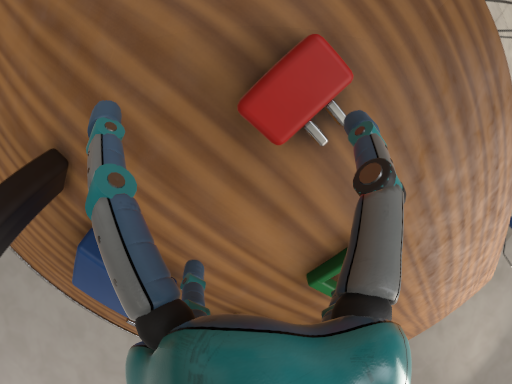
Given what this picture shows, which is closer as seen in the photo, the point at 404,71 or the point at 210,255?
the point at 404,71

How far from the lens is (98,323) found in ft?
6.506

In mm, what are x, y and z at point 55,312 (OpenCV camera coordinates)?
(-2686, 1614, 1562)

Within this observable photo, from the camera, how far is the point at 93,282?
0.242 metres

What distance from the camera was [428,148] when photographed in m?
0.191

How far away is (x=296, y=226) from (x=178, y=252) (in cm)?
16.1

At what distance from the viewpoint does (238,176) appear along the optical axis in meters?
0.209

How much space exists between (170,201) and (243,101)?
14.0cm

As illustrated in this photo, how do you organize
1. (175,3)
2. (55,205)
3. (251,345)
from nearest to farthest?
(251,345)
(175,3)
(55,205)

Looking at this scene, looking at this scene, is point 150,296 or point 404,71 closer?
point 150,296

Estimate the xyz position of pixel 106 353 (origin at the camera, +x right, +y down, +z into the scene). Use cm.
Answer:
(-204.2, 220.6, 175.3)

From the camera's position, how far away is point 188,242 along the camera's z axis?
0.257 metres

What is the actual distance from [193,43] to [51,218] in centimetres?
35.8

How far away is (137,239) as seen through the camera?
0.046m

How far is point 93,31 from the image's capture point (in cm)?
12.0

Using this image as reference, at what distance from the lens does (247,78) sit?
0.527ft

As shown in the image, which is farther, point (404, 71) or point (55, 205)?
point (55, 205)

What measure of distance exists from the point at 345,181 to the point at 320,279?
0.144 metres

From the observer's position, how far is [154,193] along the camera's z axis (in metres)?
0.218

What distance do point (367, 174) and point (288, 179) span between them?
0.151m

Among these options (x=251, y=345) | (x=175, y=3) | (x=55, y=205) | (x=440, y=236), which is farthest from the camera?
(x=440, y=236)

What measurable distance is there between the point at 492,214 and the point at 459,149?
298 mm

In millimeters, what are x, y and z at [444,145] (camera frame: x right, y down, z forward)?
(240, -59, 188)
